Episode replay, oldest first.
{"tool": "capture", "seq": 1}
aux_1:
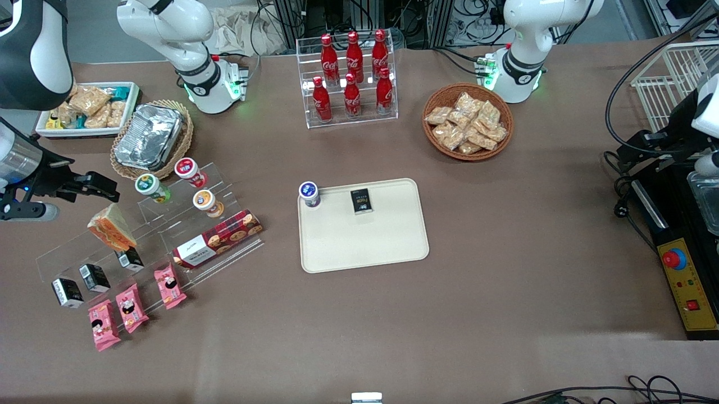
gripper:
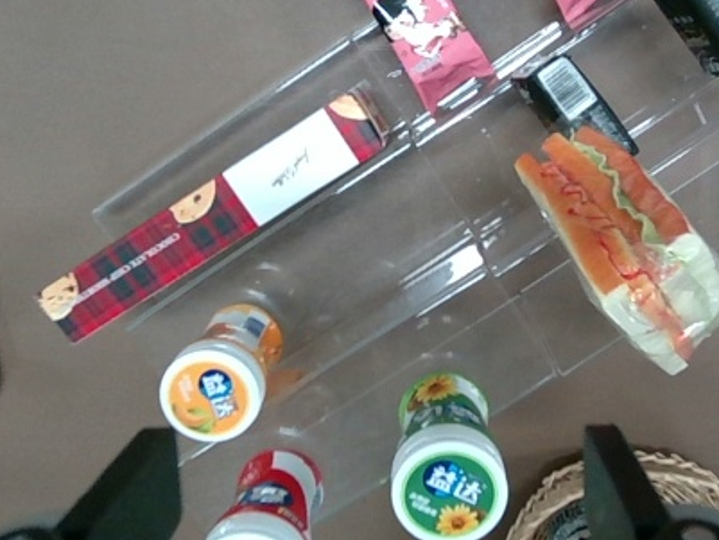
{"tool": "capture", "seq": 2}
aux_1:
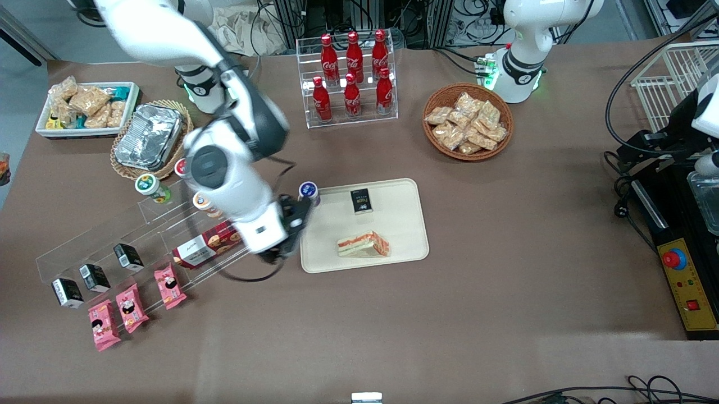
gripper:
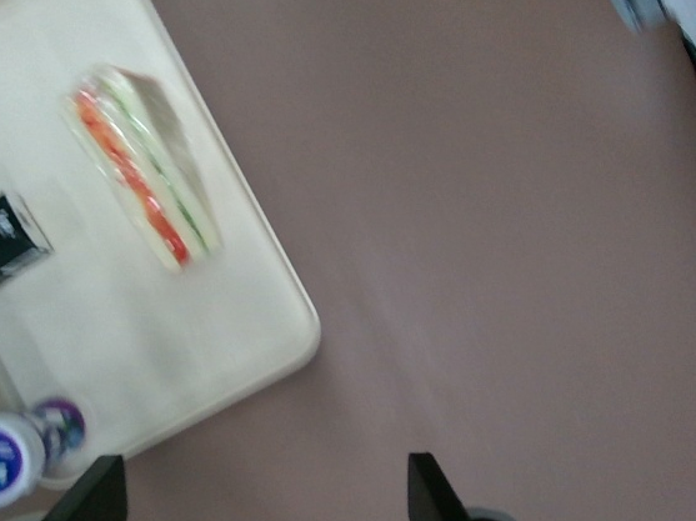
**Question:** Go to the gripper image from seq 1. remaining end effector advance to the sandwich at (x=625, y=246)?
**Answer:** 142 millimetres

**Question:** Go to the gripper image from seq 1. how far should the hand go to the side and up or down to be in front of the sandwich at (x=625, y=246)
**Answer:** Right by 91 millimetres, up by 13 millimetres

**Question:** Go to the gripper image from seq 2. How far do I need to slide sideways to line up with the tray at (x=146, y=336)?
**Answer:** Left by 117 millimetres

